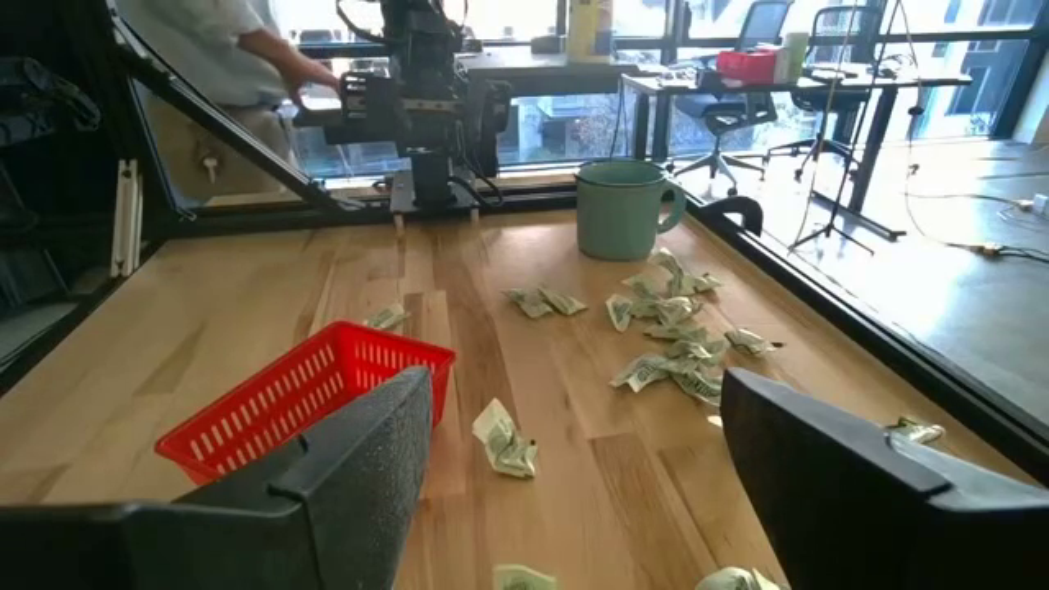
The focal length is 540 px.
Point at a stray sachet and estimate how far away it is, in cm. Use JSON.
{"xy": [512, 451], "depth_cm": 37.6}
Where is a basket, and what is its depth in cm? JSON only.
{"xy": [351, 354], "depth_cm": 41.8}
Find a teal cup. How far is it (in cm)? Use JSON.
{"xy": [620, 186], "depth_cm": 60.1}
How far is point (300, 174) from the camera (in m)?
0.76
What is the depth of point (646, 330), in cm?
50.7
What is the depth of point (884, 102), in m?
2.84
